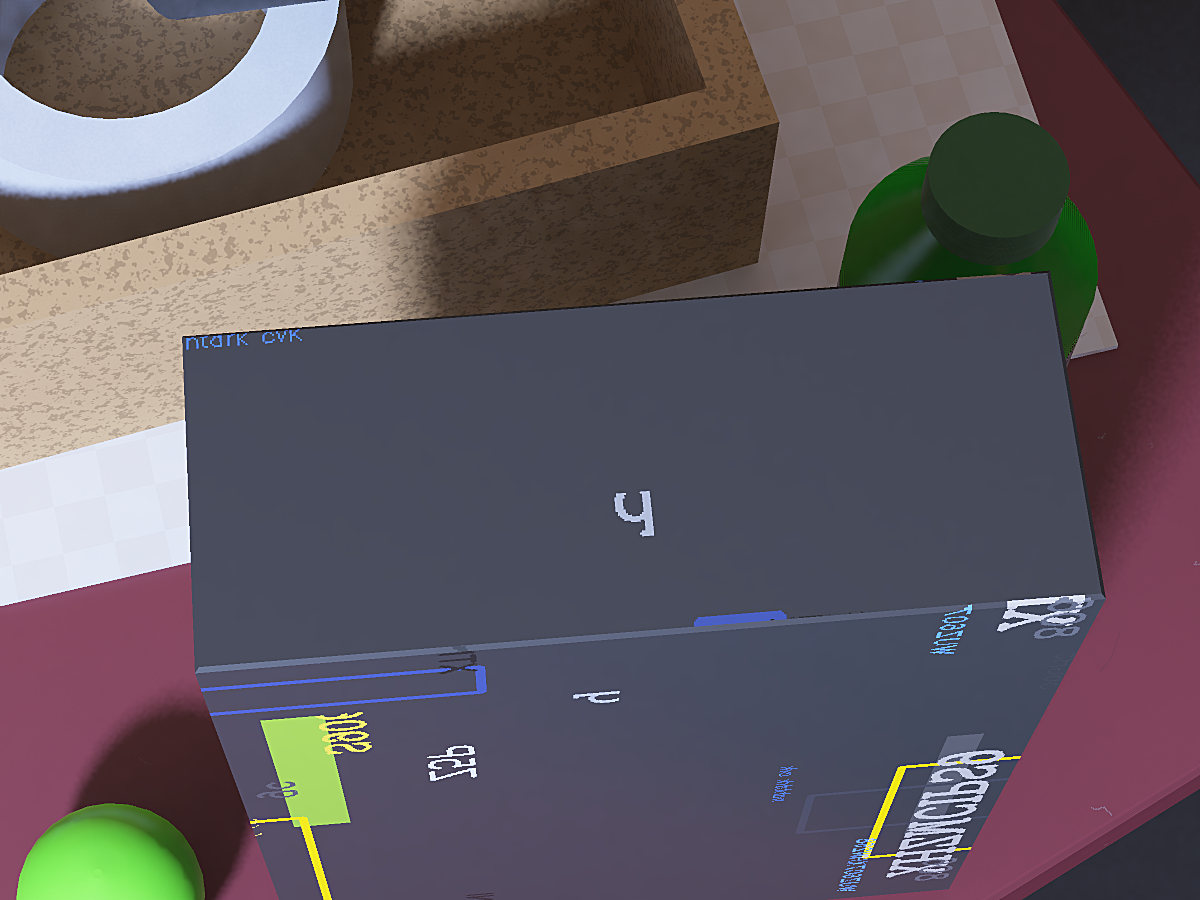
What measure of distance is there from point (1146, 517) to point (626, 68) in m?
0.183

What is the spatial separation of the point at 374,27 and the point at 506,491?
30.0 cm

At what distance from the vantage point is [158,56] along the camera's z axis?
75.7cm

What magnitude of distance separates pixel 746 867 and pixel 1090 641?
11.9 cm

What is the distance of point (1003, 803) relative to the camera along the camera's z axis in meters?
0.686

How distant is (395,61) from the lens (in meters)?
0.757

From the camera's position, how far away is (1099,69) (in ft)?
2.512

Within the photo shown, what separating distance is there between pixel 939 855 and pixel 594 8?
0.256 meters

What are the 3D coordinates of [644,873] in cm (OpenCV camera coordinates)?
(1.0, 9.5, 63.5)

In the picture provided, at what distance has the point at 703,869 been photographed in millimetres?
636

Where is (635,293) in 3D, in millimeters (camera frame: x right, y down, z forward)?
(9, -41, 733)

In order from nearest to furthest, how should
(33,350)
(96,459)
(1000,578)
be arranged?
1. (1000,578)
2. (33,350)
3. (96,459)

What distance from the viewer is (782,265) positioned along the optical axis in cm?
73.9

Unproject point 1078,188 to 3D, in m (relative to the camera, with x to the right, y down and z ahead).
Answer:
(0.127, -0.070, 0.751)

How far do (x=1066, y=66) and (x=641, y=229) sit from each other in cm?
14.3

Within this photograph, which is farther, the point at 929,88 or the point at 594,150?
the point at 929,88

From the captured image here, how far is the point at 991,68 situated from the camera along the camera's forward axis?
763mm

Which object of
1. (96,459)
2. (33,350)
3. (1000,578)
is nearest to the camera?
(1000,578)

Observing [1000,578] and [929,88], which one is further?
[929,88]

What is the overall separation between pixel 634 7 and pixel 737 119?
0.079m

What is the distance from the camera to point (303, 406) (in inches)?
19.53

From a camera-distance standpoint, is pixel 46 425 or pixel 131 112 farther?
pixel 131 112

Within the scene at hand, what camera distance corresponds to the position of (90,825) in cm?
64.1
